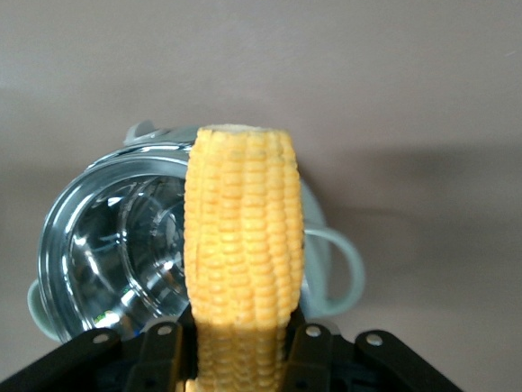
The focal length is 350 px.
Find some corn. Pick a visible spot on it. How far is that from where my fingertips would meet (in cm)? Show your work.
Where the fingertips would meet: at (249, 304), depth ≈ 16.4 cm
Corn: at (244, 240), depth ≈ 11.5 cm
Forward = object depth - fingertip depth = 11.5 - 16.4 = -4.9 cm
Right of the fingertips ≈ 0.2 cm
Down from the fingertips ≈ -3.9 cm
Straight-line distance = √(forward² + right² + down²) = √((-4.9)² + 0.2² + (-3.9)²) = 6.3 cm
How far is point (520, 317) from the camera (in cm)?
35.4
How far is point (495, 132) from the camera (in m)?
0.321
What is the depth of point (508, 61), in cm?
30.6
